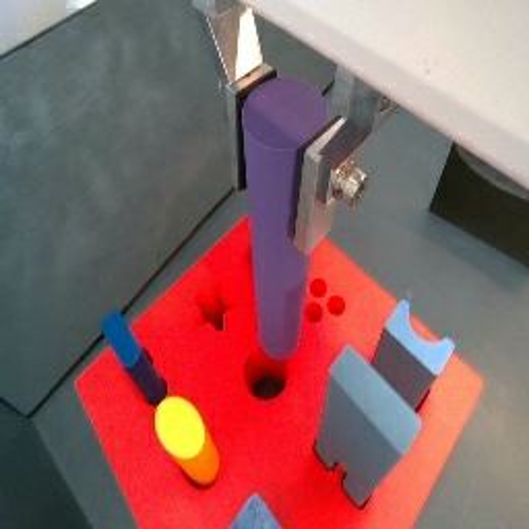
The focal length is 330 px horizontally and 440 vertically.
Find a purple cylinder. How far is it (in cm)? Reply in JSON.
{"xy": [279, 116], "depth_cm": 12.7}
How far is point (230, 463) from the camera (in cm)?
22.8
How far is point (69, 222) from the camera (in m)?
0.323
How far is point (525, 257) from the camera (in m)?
0.341
